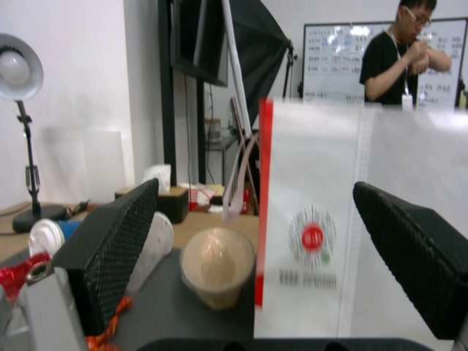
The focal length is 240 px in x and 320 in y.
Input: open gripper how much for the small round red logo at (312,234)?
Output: roughly 21 mm
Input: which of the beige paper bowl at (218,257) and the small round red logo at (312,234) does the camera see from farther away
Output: the beige paper bowl
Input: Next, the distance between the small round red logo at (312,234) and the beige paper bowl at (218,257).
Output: roughly 358 mm
